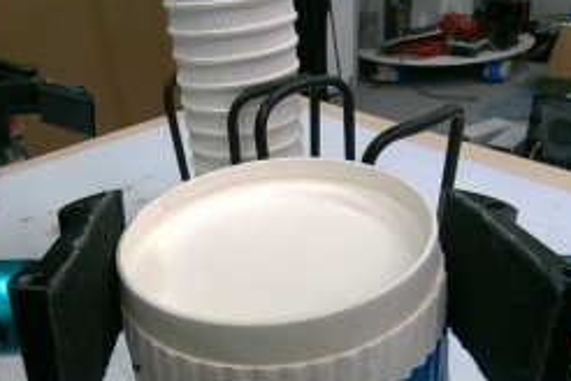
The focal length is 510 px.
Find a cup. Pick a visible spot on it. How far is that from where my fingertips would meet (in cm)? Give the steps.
Where the fingertips would meet: at (281, 281), depth ~ 11.2 cm
Cup: at (279, 259), depth ~ 9.1 cm
Ahead = object depth - fingertip depth = 9.1 - 11.2 = -2.1 cm
Right of the fingertips ~ -0.2 cm
Down from the fingertips ~ -0.5 cm
Distance = sqrt(ahead**2 + right**2 + down**2) = sqrt((-2.1)**2 + (-0.2)**2 + (-0.5)**2) = 2.2 cm
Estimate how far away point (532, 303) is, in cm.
7.5
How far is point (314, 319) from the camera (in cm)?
7.2
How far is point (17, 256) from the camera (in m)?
0.42
